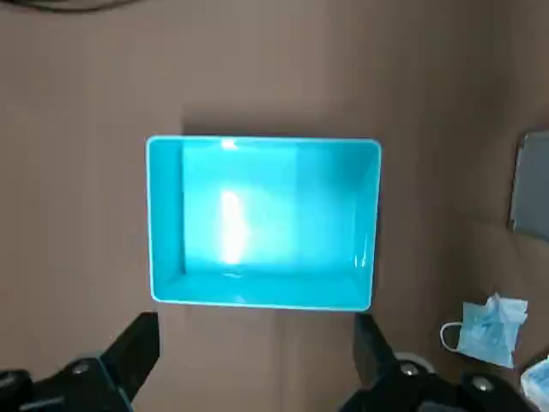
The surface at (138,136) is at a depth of 22.0 in.
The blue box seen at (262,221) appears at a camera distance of 22.4 in.
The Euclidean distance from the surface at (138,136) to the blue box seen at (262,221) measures 10.0 in.
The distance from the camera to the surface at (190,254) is 23.0 in.
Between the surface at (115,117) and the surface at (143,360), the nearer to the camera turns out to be the surface at (143,360).
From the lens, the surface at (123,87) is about 21.7 in away.
